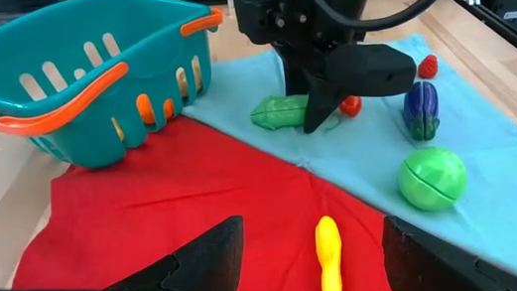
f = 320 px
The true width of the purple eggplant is 0.033 m.
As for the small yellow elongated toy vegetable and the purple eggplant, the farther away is the purple eggplant.
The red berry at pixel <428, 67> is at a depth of 0.387 m.
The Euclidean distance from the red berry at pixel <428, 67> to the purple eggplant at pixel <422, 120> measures 0.122 m.
